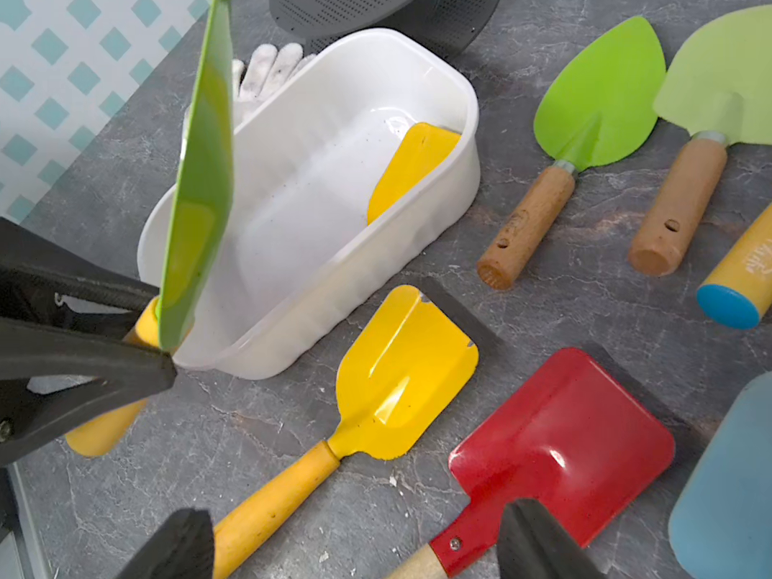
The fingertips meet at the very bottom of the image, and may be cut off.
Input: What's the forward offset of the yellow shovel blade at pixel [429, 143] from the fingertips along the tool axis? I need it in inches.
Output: ~11.1 in.
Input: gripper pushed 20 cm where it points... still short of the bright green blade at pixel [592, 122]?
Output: Yes.
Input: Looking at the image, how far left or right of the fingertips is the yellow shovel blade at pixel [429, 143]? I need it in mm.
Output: Right by 51 mm.
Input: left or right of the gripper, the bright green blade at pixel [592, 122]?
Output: Right.
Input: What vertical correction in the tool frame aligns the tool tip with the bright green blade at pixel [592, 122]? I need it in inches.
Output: Up by 1.1 in.
